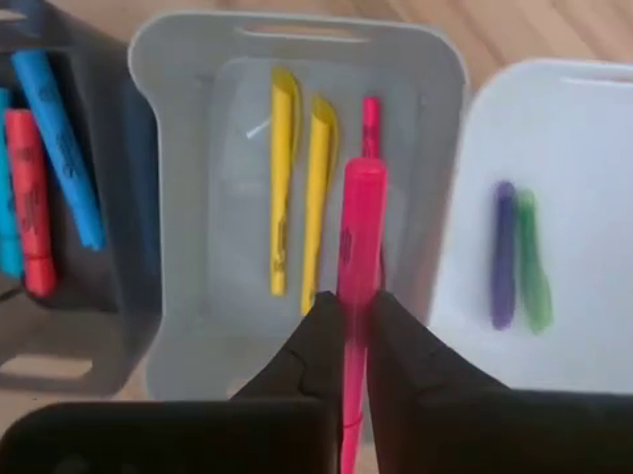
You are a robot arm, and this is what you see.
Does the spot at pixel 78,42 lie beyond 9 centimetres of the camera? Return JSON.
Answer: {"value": true}
